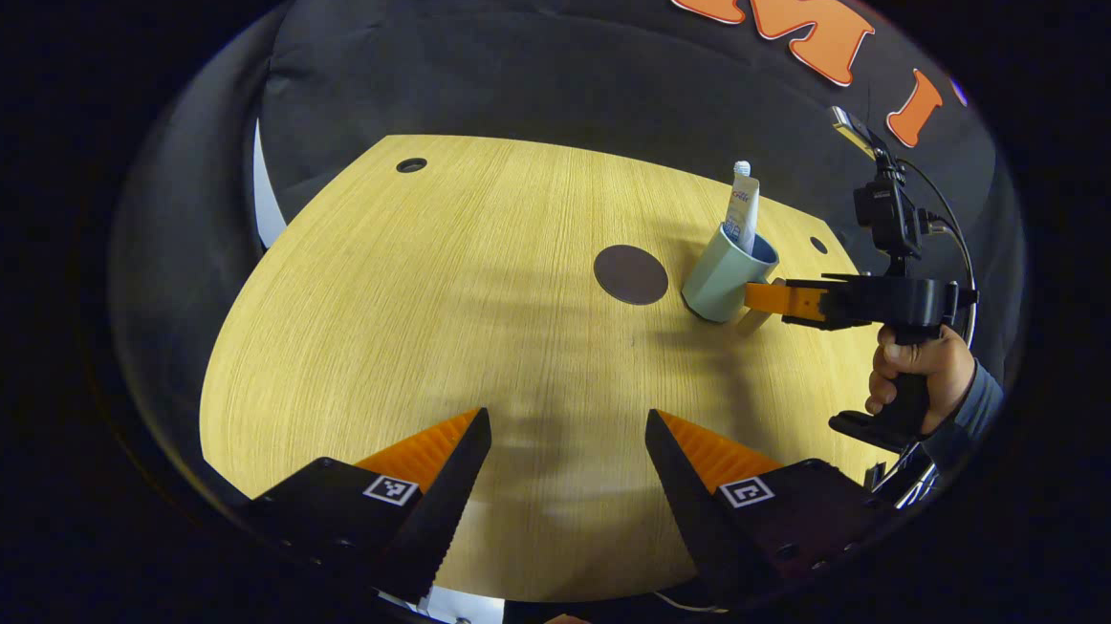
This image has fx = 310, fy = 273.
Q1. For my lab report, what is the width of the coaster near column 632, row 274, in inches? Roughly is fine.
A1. Approximately 3 in

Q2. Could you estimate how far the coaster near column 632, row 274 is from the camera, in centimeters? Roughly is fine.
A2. Approximately 33 cm

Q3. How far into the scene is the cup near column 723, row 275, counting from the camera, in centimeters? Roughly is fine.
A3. Approximately 26 cm

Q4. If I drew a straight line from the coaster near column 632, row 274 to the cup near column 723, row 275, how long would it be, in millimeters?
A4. Approximately 100 mm

